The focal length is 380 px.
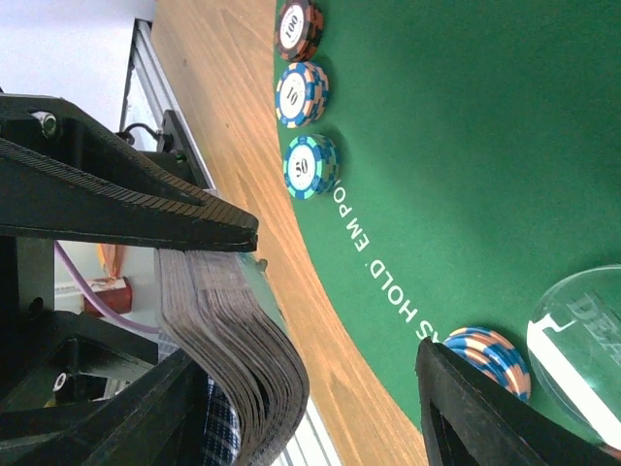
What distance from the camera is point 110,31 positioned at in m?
0.570

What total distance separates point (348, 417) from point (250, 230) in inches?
7.68

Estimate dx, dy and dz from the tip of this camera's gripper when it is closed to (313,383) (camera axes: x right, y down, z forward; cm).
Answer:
(0.1, 7.5, 17.8)

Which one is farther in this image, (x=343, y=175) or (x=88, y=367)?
(x=343, y=175)

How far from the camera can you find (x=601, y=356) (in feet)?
0.424

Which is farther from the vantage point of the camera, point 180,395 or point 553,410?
point 553,410

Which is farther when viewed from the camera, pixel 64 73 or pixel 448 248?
pixel 64 73

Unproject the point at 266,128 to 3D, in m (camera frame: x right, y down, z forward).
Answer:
(-0.037, -0.085, 0.305)

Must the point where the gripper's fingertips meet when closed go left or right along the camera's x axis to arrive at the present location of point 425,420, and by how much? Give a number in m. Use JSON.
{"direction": "right", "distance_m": 0.027}

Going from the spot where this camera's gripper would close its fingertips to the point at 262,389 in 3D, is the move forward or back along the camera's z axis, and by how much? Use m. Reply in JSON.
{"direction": "back", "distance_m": 0.021}

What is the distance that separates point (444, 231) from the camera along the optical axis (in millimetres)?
180

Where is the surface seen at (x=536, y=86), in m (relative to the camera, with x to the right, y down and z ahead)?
(0.086, -0.057, 0.145)

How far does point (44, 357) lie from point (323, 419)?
19.6 cm

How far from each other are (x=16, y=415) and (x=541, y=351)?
17.2 centimetres

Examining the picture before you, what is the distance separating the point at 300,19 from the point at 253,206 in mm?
149

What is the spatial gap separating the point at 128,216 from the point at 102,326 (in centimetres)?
7.7

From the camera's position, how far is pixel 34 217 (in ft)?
0.250

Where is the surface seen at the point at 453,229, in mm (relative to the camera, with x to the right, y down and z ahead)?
(66, -2, 176)

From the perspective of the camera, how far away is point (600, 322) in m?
0.129

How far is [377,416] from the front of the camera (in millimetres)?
225

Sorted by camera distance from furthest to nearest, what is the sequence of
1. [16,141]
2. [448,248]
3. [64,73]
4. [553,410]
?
1. [64,73]
2. [448,248]
3. [553,410]
4. [16,141]

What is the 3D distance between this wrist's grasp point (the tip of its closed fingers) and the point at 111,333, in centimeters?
8.5

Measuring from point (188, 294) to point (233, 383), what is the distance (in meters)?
0.019

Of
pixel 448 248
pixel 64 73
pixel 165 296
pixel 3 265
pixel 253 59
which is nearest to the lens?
pixel 165 296

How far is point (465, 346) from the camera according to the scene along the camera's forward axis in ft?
0.524

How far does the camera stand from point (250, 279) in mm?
85

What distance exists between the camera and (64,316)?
141 millimetres
